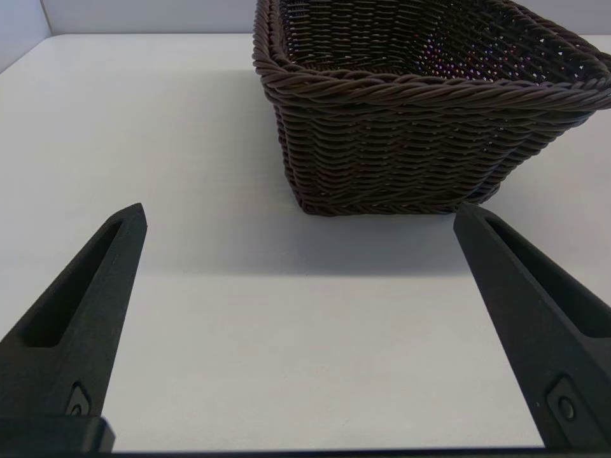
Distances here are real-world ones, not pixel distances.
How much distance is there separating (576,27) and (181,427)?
71.5 cm

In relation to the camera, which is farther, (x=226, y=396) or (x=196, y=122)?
(x=196, y=122)

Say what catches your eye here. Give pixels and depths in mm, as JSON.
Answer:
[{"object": "basket", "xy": [422, 152], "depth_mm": 239}]

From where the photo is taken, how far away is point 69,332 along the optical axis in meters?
0.071

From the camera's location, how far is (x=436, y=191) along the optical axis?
0.898 feet

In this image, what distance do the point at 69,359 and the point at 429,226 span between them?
25.0 cm

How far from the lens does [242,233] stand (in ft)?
0.885

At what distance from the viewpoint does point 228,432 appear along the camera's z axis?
6.82 inches

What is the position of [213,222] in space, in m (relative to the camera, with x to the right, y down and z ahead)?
(-0.063, -0.004, 0.276)

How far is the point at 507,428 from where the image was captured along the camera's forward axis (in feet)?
0.599

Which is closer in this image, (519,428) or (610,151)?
(519,428)

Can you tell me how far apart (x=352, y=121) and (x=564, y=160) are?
0.237m

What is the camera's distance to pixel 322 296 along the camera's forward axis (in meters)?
0.233

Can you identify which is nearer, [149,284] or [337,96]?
[337,96]

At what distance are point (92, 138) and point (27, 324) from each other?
33.4 centimetres

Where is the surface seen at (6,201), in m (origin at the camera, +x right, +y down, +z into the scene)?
(-0.221, -0.021, 0.285)

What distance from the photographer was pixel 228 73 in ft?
1.563

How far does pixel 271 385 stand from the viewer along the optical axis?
0.628 feet
